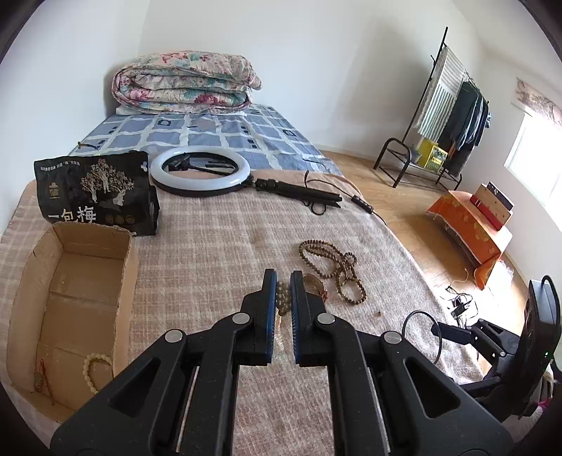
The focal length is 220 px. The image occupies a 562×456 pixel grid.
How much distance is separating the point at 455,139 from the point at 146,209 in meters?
2.469

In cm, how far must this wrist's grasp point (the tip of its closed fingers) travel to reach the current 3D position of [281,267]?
21.6

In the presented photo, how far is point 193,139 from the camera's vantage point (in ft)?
2.210

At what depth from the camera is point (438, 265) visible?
1037 mm

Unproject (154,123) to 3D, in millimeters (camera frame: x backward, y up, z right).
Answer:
(-719, 405, -526)

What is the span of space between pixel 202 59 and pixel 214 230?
0.868 metres

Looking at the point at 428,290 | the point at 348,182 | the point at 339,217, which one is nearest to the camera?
the point at 428,290

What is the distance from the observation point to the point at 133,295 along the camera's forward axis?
22.8cm

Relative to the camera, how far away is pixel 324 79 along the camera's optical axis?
4.677 feet

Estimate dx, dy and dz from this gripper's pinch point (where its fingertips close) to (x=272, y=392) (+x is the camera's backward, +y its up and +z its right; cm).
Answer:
(-6.1, -16.3, -1.1)

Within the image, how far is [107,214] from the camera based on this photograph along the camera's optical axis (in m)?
0.256

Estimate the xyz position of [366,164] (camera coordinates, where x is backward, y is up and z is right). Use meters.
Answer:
(-1.976, 0.557, 0.840)

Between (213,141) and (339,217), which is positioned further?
(213,141)

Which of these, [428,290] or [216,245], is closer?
[216,245]

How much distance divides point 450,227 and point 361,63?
1.509 metres

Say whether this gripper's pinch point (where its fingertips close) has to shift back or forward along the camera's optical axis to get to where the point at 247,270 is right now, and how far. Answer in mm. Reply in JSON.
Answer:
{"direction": "forward", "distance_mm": 191}

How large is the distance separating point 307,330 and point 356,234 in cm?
42.0

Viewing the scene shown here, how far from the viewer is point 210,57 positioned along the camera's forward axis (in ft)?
2.446

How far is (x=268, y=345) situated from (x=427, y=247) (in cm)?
142.6

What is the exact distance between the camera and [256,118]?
1081 mm

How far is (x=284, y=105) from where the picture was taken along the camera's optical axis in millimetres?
1504

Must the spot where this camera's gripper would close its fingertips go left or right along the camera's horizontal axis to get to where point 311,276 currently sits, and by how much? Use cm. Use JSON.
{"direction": "right", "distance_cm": 4.6}

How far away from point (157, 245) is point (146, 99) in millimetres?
853

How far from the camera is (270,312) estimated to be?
85 mm

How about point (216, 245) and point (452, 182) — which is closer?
point (216, 245)

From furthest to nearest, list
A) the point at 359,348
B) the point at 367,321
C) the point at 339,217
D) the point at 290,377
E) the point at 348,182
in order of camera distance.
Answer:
the point at 348,182 → the point at 339,217 → the point at 367,321 → the point at 290,377 → the point at 359,348

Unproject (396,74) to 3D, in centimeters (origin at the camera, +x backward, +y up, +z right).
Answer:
(-148.1, 138.3, 108.1)
